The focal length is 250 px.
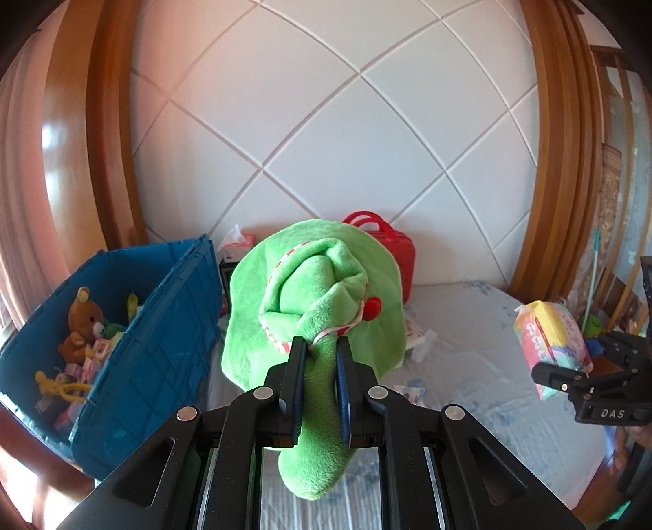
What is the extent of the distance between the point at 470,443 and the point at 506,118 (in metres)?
1.076

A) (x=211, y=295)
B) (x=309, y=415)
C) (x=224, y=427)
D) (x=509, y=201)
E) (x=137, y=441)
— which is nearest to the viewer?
(x=224, y=427)

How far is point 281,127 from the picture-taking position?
0.633 metres

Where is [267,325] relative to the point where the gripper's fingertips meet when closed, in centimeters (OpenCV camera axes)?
(-3.1, -0.8, 0.9)

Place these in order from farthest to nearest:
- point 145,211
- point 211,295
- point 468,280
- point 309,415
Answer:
point 468,280 → point 145,211 → point 211,295 → point 309,415

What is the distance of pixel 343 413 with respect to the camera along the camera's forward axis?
0.075 meters

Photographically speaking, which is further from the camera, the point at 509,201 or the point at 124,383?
the point at 509,201

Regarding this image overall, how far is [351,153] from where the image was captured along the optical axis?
68.9 cm

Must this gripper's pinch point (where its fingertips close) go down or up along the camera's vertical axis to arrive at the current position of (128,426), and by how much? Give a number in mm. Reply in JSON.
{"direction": "down", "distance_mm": 147}

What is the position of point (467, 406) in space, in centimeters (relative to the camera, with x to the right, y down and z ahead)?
(34.4, 30.1, 46.2)

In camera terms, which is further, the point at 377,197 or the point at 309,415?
the point at 377,197

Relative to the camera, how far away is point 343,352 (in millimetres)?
104

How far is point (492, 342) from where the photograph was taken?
2.071 feet

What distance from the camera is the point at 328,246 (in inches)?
6.38

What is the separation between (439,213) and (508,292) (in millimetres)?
549

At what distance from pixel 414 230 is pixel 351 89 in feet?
1.698

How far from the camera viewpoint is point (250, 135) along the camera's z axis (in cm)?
63.7

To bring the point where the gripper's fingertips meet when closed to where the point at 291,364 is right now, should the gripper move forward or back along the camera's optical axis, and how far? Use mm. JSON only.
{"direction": "back", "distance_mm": 35}

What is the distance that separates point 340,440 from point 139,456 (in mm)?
78

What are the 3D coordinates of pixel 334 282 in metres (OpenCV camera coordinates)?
(0.008, 0.002, 0.149)

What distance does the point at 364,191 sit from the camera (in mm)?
751

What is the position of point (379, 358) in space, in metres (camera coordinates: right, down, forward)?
(0.039, 0.054, 0.160)

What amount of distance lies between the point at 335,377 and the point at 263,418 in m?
0.041

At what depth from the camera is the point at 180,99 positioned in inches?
21.31

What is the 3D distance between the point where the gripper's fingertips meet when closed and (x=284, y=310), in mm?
30

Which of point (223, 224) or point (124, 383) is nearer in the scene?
point (124, 383)

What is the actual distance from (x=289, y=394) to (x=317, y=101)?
760 millimetres
